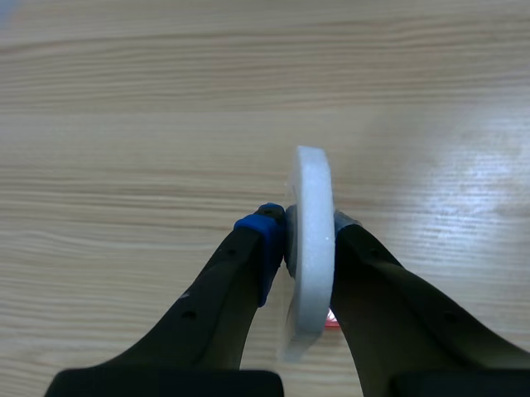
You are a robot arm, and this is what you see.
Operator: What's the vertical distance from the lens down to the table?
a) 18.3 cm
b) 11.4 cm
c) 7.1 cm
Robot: a
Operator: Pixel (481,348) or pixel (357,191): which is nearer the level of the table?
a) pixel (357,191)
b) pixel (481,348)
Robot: a
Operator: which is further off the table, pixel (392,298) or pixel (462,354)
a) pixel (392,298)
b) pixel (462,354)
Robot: b
